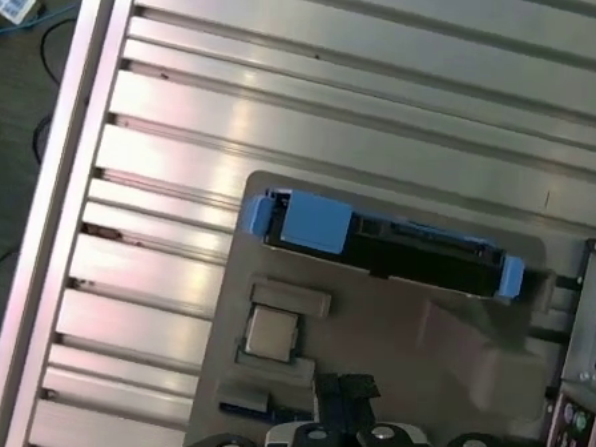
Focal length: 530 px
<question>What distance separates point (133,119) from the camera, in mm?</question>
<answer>The camera is 379 millimeters from point (133,119).</answer>
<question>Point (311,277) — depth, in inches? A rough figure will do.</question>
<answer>14 inches, roughly.</answer>
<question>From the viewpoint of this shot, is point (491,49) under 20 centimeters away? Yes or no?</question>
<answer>no</answer>
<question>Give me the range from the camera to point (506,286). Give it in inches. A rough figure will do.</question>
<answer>Roughly 8 inches.</answer>
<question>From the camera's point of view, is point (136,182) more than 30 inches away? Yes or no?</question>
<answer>no</answer>
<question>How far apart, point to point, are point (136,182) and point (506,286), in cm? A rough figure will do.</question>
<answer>27 centimeters or so.</answer>
